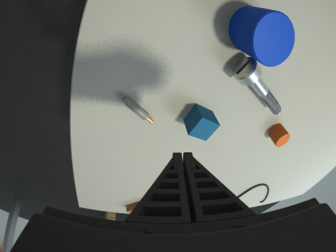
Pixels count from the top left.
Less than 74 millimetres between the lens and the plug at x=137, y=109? no
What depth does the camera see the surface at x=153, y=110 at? 18.7 centimetres
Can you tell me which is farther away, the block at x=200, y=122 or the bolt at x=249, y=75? the block
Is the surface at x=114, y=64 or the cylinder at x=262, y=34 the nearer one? the cylinder at x=262, y=34
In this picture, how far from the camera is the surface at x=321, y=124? 26.9 centimetres
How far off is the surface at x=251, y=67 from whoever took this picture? 13.6 centimetres
